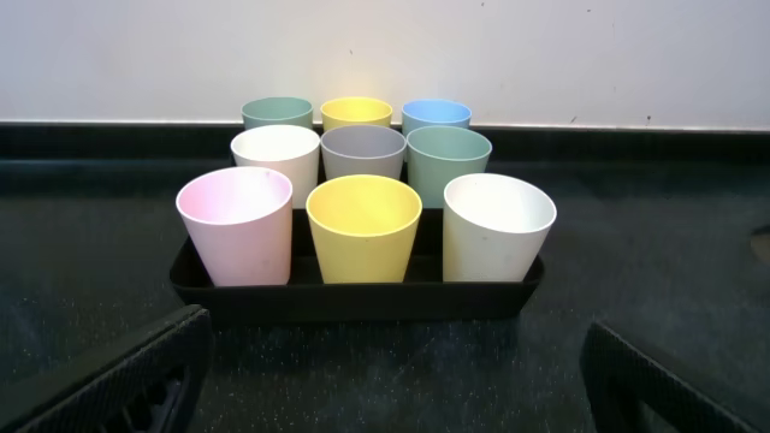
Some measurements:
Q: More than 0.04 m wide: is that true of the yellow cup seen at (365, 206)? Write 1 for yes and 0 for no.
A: 1
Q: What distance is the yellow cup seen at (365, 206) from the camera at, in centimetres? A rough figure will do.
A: 29
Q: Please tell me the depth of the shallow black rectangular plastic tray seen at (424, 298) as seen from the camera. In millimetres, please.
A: 273
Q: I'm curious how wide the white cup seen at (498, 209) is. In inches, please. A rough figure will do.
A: 3
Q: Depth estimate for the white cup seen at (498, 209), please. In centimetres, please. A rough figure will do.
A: 29
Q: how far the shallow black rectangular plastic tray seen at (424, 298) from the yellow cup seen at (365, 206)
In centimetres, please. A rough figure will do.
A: 8
